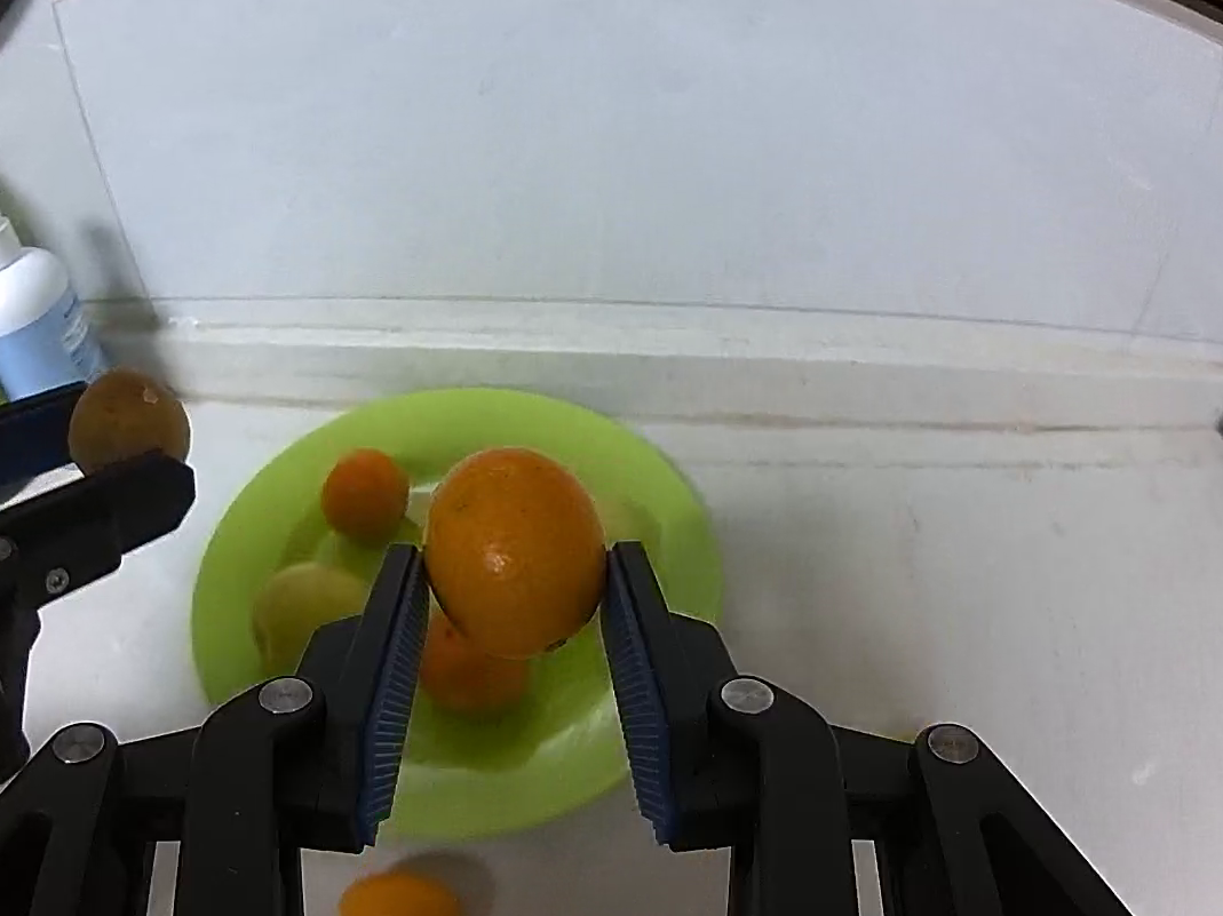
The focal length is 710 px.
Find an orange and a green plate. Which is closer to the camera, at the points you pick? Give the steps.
Orange: at (513, 527), depth ≈ 10.8 cm
Green plate: at (532, 765), depth ≈ 21.7 cm
Comparison: 10.8 < 21.7
Answer: orange
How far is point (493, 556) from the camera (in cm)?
10.7
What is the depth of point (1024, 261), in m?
0.284
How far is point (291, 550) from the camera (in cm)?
29.7
